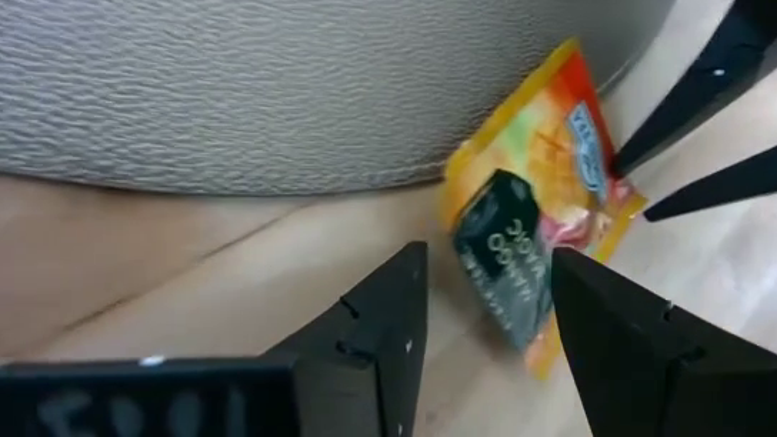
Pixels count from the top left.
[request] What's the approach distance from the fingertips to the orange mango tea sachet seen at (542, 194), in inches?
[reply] 0.8 in
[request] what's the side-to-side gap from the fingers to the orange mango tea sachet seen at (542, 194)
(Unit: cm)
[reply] 1.4 cm right
